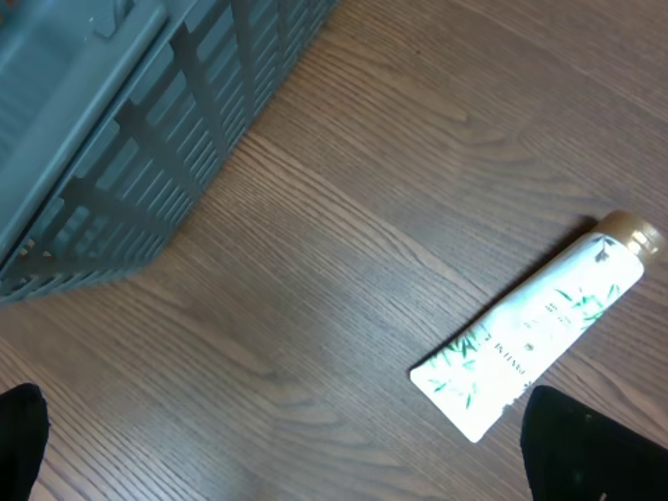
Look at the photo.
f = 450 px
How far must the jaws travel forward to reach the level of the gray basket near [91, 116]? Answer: approx. 73 mm
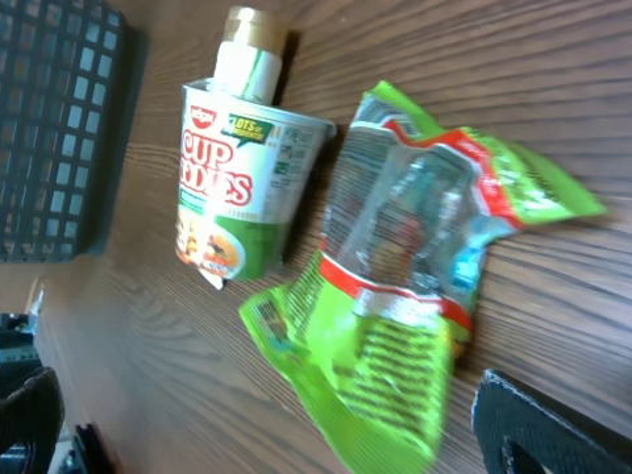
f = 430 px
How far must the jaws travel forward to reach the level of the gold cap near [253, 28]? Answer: approx. 264 mm
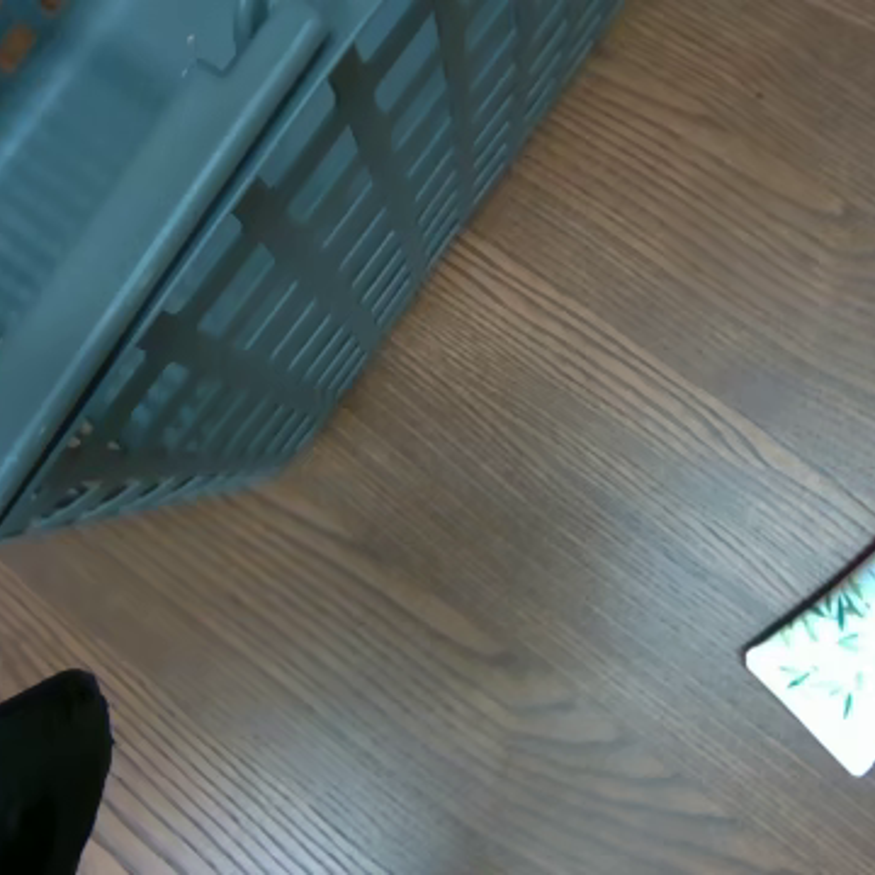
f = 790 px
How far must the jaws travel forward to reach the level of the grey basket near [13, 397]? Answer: approx. 52 mm
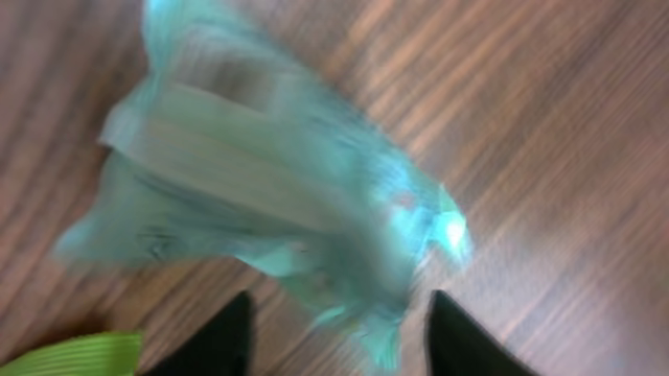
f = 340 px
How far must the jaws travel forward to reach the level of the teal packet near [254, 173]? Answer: approx. 38 mm
